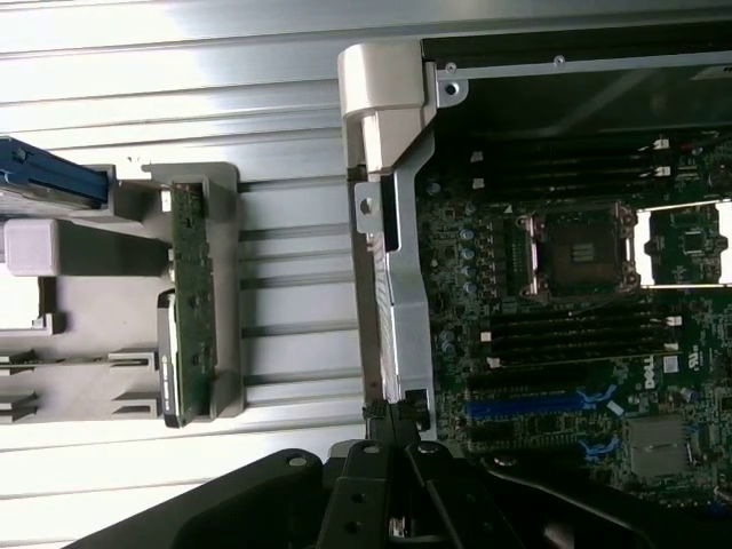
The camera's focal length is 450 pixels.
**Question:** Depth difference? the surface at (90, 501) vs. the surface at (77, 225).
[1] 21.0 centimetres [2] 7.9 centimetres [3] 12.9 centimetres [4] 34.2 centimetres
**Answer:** [3] 12.9 centimetres

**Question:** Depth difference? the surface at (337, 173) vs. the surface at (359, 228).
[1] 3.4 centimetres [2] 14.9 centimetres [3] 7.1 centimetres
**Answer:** [2] 14.9 centimetres

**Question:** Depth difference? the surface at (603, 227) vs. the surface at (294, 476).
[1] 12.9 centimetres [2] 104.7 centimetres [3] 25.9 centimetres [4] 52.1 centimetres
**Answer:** [3] 25.9 centimetres

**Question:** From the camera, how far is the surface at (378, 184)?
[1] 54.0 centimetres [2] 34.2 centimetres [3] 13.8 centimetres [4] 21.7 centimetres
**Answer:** [4] 21.7 centimetres

